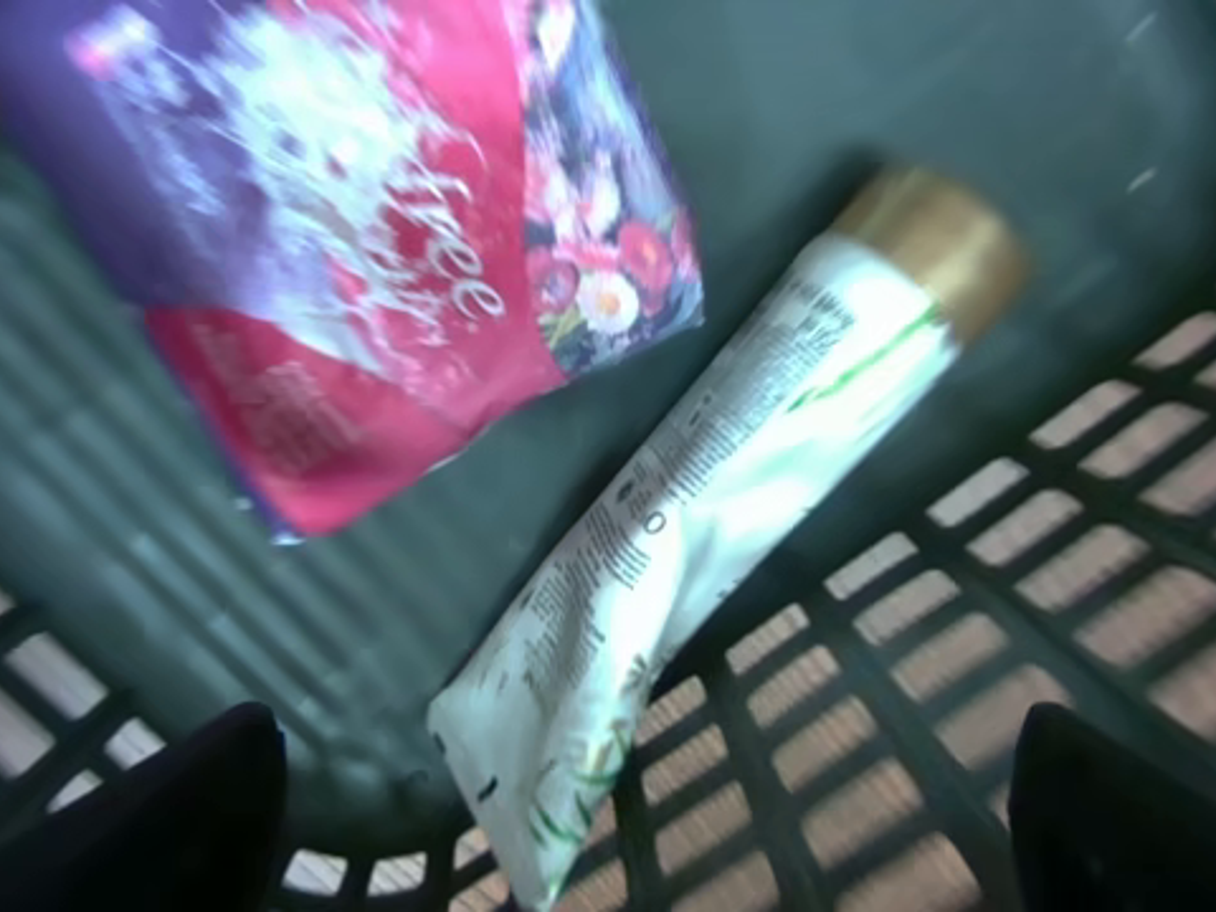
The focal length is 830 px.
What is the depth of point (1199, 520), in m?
0.175
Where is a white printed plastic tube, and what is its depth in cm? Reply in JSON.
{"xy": [842, 350], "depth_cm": 19.7}
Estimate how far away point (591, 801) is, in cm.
21.2
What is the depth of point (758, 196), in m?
0.229
